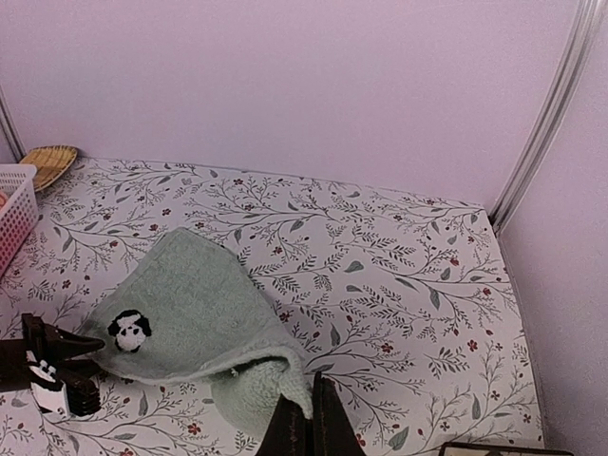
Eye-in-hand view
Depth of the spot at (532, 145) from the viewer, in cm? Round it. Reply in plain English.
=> Seen from the camera, the spot at (532, 145) lies at a depth of 47 centimetres.
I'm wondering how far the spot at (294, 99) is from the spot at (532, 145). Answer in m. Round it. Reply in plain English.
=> The direct distance between the spot at (532, 145) and the spot at (294, 99) works out to 0.43 metres.
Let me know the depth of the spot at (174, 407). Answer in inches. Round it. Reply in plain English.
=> The spot at (174, 407) lies at roughly 12 inches from the camera.
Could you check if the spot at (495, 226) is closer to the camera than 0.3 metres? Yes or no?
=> no
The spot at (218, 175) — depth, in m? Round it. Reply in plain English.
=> From the lens, the spot at (218, 175) is about 0.61 metres away.
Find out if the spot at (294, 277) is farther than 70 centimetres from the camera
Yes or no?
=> no
